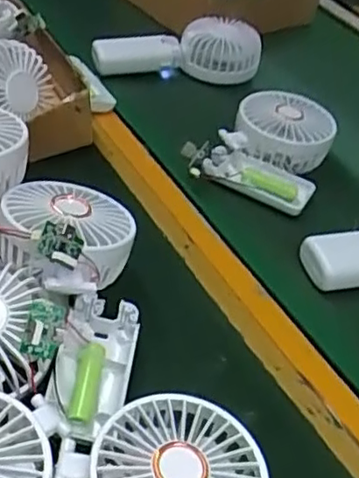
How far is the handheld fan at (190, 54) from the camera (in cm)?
68.1
